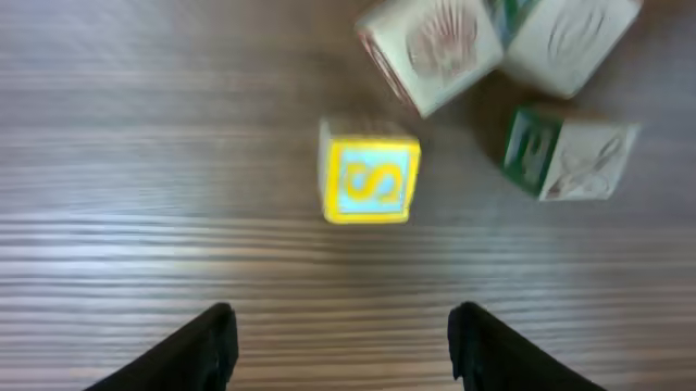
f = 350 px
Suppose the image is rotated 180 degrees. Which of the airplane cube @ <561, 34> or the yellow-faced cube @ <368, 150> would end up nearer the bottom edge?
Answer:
the airplane cube
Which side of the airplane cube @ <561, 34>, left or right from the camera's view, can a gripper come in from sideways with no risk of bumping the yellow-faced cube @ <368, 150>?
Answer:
right
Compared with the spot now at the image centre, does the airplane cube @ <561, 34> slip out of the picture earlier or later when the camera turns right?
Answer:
later
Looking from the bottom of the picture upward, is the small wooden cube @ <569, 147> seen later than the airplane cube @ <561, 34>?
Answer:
no
